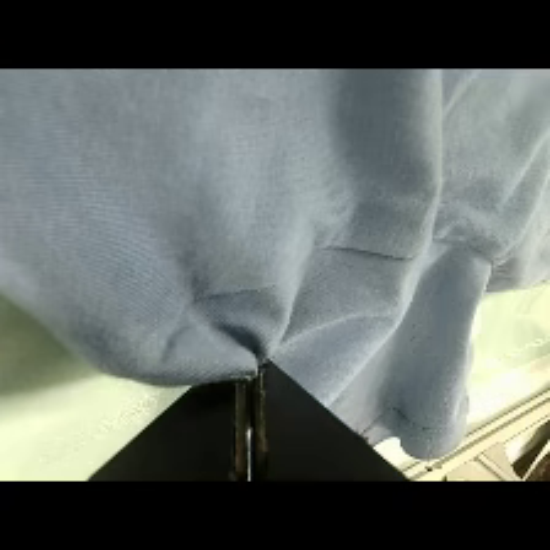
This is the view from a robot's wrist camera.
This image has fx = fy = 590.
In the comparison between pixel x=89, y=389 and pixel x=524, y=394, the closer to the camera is pixel x=89, y=389.
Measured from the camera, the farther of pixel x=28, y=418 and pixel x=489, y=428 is pixel x=489, y=428.
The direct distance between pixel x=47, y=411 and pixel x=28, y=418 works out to 5 millimeters.
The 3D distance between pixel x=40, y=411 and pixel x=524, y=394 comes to 406 millimeters.
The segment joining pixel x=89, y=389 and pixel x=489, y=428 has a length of 366 millimeters.
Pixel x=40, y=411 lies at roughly 148 millimeters from the camera.
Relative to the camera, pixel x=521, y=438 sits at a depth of 522 millimeters.
